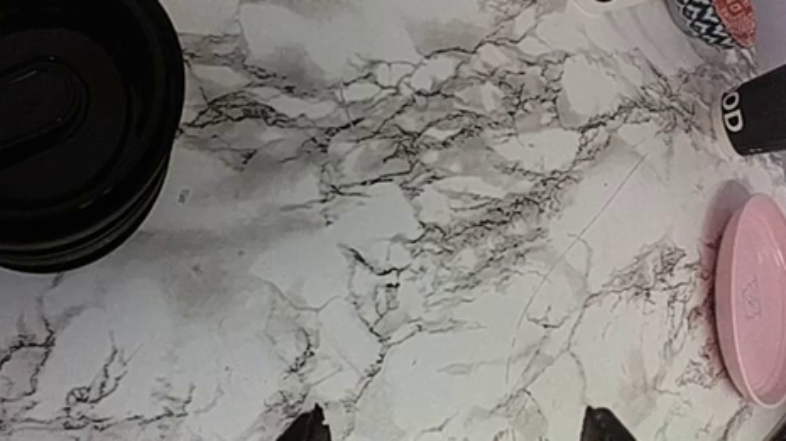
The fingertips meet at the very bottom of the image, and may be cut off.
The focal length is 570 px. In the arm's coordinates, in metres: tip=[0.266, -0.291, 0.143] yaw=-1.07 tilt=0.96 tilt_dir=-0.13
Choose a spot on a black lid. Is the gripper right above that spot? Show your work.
Black lid: pixel (43, 63)
Going straight down, the gripper lands at: (228, 366)
Gap right in the picture ≈ -0.080 m
Gap up in the picture ≈ 0.088 m
Picture right, in the arm's axes = (cos(yaw), sin(yaw)) = (cos(-1.07), sin(-1.07)) = (0.480, -0.877)
Picture up, in the arm's axes = (-sin(yaw), cos(yaw)) = (0.877, 0.480)
Move = gap right × picture right + gap up × picture up = -0.080 × (0.480, -0.877) + 0.088 × (0.877, 0.480) = (0.039, 0.112) m
New position = tip + move = (0.266, -0.291) + (0.039, 0.112) = (0.305, -0.179) m
Length of the move = √(0.039² + 0.112²) = 0.119 m
Lined up (within 0.02 m)? 0.119 ≥ 0.02, so no
